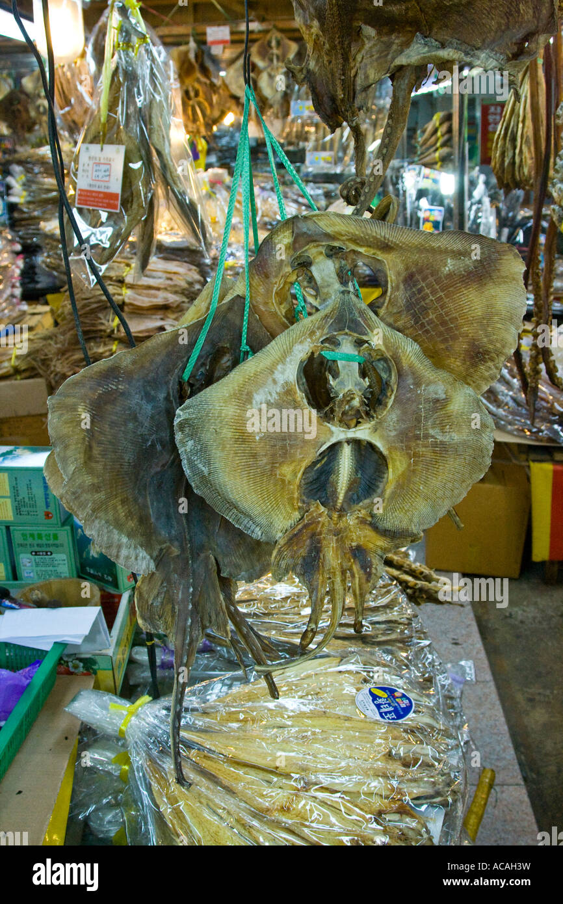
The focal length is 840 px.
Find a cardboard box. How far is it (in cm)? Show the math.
Location: (485, 527)
Edge pixels: (451, 571), (526, 473)
Span in the image = √((526 − 451)² + (571 − 473)²) = 123 px
Physical span ≈ 32.7 cm
Depth = focal length × physical span / span in the image = 840 × 32.7 / 123 = 223.3 cm
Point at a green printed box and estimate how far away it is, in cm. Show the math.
Location: (99, 564)
Edge pixels: (74, 519), (124, 589)
Span in the image = √((124 − 74)² + (589 − 519)²) = 86 px
Physical span ≈ 14.8 cm
Depth = focal length × physical span / span in the image = 840 × 14.8 / 86 = 144.6 cm
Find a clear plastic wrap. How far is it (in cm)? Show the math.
Location: (311, 741)
Edge pixels: (132, 782), (460, 709)
Span in the image = √((460 − 132)² + (782 − 709)²) = 336 px
Physical span ≈ 44.2 cm
Depth = focal length × physical span / span in the image = 840 × 44.2 / 336 = 110.5 cm
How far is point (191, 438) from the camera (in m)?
0.722
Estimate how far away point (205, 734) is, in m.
1.123
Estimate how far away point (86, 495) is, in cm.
77.9
